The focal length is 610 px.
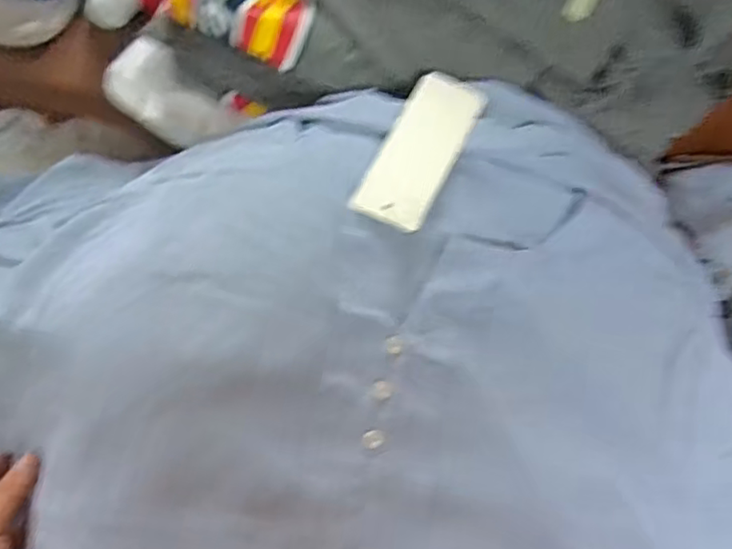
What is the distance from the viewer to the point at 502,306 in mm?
398

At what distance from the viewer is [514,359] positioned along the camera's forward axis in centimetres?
39.5

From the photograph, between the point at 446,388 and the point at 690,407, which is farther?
the point at 690,407

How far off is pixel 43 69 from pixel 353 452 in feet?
1.55

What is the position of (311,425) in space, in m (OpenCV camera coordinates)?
(-0.032, 0.088, 0.358)

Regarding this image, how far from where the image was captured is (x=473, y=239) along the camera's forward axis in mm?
400

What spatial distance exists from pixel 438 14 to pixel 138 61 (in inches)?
9.97

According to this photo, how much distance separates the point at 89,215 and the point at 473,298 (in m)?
0.27

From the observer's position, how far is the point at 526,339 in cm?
39.9

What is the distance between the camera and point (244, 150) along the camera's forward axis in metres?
0.43

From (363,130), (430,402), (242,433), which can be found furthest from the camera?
(363,130)

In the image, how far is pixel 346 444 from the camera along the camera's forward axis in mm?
362

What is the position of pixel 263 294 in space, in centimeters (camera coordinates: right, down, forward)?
(-6.0, 1.2, 36.4)

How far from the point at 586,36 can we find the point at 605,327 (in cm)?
19.6

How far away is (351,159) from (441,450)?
19.6 cm

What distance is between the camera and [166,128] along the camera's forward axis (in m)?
0.52

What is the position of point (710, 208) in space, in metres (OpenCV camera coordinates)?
(0.365, -0.070, 0.642)

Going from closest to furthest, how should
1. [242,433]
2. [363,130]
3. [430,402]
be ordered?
[242,433], [430,402], [363,130]

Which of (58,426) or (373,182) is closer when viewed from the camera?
(58,426)

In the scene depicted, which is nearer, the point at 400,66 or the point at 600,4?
the point at 600,4

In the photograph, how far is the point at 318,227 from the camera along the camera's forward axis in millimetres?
386

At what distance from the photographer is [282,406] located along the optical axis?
35.5 cm

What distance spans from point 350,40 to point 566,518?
0.36 m
